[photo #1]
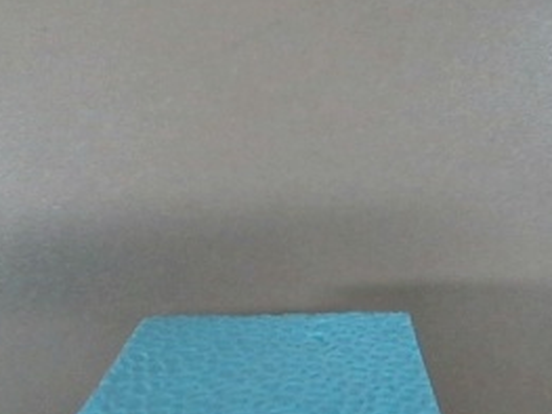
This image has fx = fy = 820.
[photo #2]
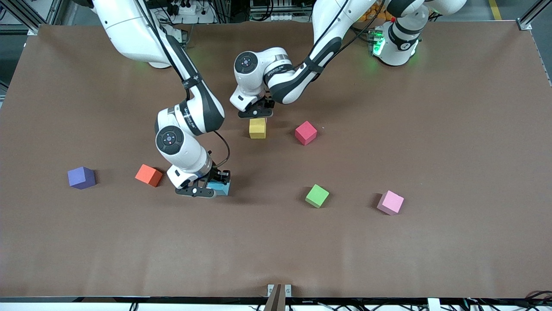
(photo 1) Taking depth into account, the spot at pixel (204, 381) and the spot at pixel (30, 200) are 13cm apart.
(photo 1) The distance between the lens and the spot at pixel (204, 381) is 14cm.
